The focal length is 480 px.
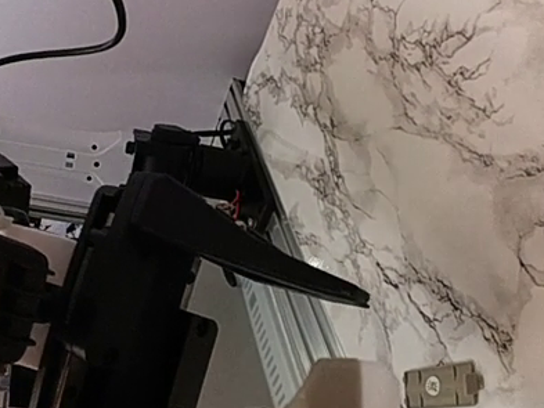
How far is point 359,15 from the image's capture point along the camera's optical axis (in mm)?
389

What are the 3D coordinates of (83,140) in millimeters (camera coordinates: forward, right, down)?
(473, -199, -65)

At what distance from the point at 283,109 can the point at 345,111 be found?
14.1 cm

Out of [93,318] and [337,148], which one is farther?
[337,148]

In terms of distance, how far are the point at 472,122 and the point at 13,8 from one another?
62.6 centimetres

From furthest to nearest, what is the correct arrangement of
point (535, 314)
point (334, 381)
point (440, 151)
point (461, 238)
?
point (440, 151) > point (461, 238) > point (535, 314) > point (334, 381)

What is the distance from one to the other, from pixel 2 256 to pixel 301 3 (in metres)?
0.49

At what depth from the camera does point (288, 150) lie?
1.601 feet

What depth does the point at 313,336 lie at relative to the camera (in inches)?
14.95

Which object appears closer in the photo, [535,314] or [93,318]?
[93,318]

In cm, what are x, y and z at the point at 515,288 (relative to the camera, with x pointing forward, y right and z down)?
(20.5, 11.5, 4.1)

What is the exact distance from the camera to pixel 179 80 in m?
0.71

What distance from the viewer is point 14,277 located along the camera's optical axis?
0.394 ft

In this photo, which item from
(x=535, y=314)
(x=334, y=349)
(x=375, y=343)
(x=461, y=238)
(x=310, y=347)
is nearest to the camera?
(x=535, y=314)

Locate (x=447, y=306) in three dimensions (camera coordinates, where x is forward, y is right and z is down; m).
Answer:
(0.246, 0.096, 0.057)

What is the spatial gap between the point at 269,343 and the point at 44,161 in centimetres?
29.5

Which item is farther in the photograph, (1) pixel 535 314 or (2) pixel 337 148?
(2) pixel 337 148

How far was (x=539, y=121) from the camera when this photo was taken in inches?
8.02

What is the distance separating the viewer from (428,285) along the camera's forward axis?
26.4cm

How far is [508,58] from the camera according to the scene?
225 mm

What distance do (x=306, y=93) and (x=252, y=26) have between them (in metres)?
0.27

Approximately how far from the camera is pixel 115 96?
0.70 metres

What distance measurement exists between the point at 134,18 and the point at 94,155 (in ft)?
0.86
